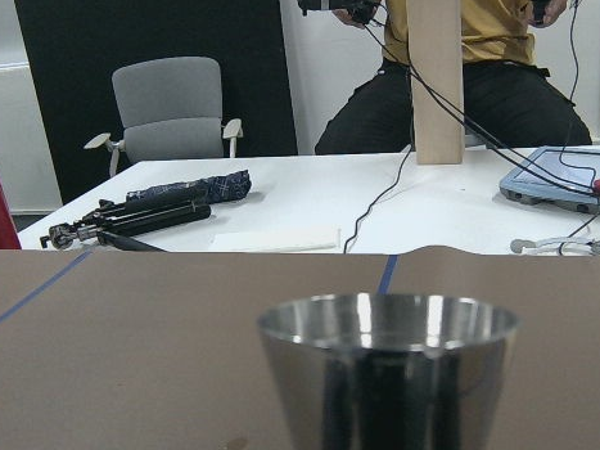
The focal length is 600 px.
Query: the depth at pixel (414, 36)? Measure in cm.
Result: 114.1
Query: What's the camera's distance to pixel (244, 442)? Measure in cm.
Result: 43.6
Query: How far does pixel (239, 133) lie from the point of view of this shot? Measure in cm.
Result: 234.9
